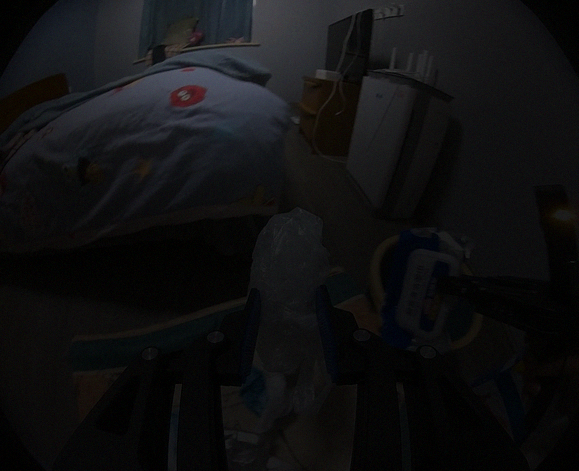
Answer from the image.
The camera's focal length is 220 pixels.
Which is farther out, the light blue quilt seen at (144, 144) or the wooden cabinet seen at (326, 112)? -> The wooden cabinet, it's more distant.
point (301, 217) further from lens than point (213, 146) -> no
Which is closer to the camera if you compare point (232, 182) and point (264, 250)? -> Point (264, 250).
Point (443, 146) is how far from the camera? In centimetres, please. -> 72.6 cm.
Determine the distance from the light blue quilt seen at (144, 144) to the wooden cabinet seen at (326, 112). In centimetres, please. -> Roughly 109.9 cm in a straight line.
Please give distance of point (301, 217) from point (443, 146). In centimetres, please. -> Roughly 95.0 cm in a straight line.
